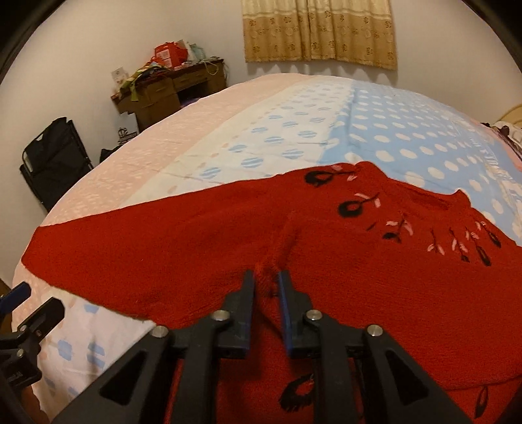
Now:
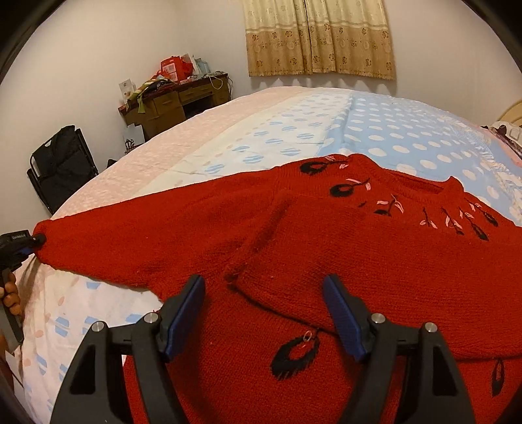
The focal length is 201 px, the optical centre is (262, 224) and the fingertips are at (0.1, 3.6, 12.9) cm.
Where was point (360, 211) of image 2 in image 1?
[371, 236]
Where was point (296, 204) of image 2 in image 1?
[306, 231]
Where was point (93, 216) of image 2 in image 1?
[84, 226]
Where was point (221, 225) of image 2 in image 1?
[220, 249]
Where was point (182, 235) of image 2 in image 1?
[179, 261]
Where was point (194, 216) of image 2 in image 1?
[191, 235]
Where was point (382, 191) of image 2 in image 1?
[391, 209]
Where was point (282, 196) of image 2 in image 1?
[292, 222]
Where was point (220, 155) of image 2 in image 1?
[216, 156]
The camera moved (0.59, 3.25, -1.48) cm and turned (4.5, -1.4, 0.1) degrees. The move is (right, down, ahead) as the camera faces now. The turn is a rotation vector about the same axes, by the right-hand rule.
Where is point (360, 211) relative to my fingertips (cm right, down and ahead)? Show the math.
In image 1: (371, 236)
Lens distortion: too large to triangulate
Depth ≈ 15.3 cm
Right of the camera ≈ 8.2 cm
Down from the camera ≈ -1.1 cm
From the fingertips = (right, down, depth) - fingertips = (8.2, -1.1, 15.3) - (0.1, 3.6, 12.9) = (8.1, -4.7, 2.4) cm
Between the fingers? no
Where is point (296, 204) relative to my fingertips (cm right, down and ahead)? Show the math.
In image 1: (306, 231)
Lens distortion: small
Without the rotation = (306, 231) rotated by (-4.5, 1.4, -0.1) degrees = (311, 247)
Parallax in y = 247 - 204 = 43 px
Pixels from centre = 247 - 224 = 23 px
Depth = (focal length * move down - pixels from centre * move ahead) / parallax = (201 * 3.25 - 23 * (-1.48)) / 43 = (653.25 - (-34.04)) / 43 = 687.29 / 43 = 16.0 cm
Right of the camera = (x - centre x) * depth / focal length = (296 - 262) * 16.0 / 201 = 2.7 cm
Down from the camera = (y - centre y) * depth / focal length = (204 - 224) * 16.0 / 201 = -1.6 cm
From the fingertips = (right, down, depth) - fingertips = (2.7, -1.6, 16.0) - (0.1, 3.6, 12.9) = (2.6, -5.2, 3.1) cm
Between the fingers? no
